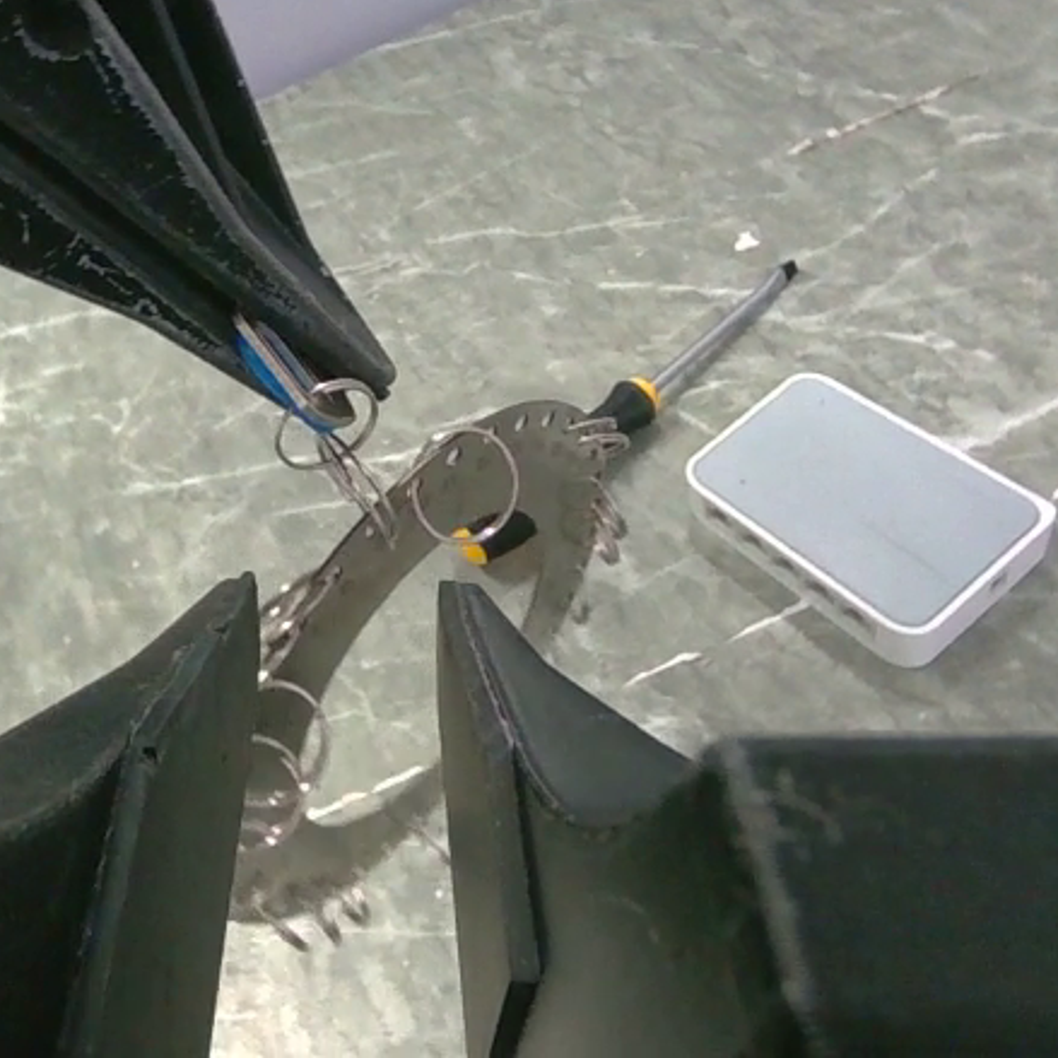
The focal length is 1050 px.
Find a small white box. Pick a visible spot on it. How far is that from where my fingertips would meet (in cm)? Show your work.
Where the fingertips would meet: pixel (349, 606), depth ≈ 14.9 cm
Small white box: pixel (885, 526), depth ≈ 34.8 cm
Forward = object depth - fingertip depth = 34.8 - 14.9 = 19.9 cm
Right of the fingertips ≈ 17.1 cm
Down from the fingertips ≈ -0.1 cm
Straight-line distance = √(forward² + right² + down²) = √(19.9² + 17.1² + (-0.1)²) = 26.2 cm
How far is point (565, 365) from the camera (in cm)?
46.9
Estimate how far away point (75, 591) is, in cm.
47.5
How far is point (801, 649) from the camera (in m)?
0.354
